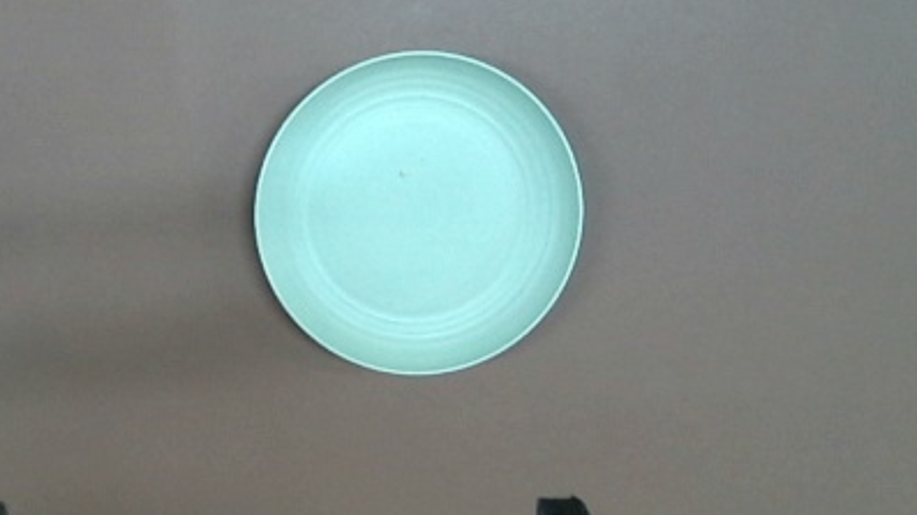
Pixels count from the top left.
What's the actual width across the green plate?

22.5 cm or so.

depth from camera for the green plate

Somewhere near 62.6 cm.

